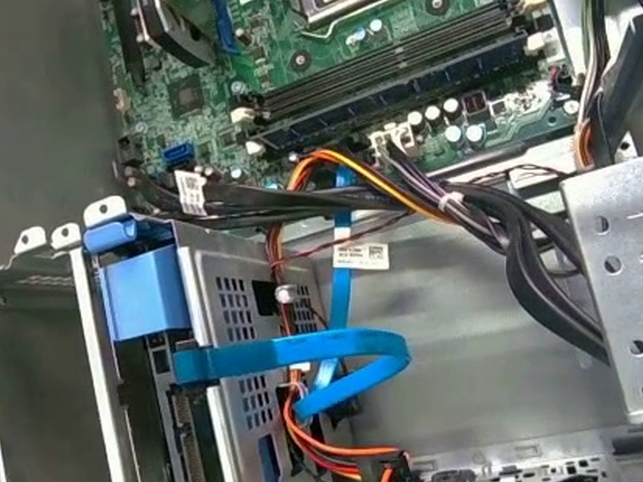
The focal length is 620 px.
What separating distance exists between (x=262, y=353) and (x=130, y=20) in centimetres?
29.6

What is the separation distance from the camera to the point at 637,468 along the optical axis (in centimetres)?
25.5

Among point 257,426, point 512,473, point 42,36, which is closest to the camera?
point 257,426

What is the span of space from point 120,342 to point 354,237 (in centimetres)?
11.8

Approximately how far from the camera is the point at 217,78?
36.5 centimetres

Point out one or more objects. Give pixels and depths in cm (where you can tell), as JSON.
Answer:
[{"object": "looped blue cable", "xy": [301, 355]}, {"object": "disk", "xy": [179, 434], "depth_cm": 19.9}]

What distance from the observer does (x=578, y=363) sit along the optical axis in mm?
306

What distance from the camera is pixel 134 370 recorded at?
0.205 metres

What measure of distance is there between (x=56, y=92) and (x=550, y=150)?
0.841ft

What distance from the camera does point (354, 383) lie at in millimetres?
223

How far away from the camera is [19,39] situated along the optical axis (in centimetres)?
30.7

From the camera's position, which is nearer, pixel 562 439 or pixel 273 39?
pixel 562 439

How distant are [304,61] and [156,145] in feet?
0.336

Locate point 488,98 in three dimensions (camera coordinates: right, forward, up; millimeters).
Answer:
(80, 313, 69)

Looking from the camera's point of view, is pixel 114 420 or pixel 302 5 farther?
pixel 302 5

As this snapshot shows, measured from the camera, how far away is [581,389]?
305 mm

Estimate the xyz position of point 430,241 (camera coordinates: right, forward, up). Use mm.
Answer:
(57, 335, -1)

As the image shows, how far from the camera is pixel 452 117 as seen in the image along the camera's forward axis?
316 mm
